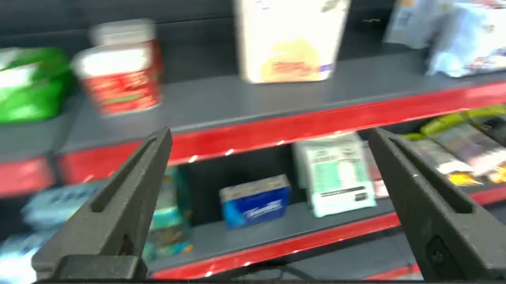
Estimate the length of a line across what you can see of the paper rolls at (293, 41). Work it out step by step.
Real size: about 17.1 cm
Opposite edges: (237, 41), (341, 41)
Size in the image = 341 - 237 = 104 px
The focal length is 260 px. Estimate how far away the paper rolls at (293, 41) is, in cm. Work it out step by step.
Depth = focal length * real size / size in the image = 260 * 17.1 / 104 = 42.8 cm
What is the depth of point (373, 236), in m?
1.074
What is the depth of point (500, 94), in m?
0.450
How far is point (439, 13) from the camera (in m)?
0.487
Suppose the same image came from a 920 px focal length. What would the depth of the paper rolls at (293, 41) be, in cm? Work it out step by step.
Depth = focal length * real size / size in the image = 920 * 17.1 / 104 = 151.3 cm
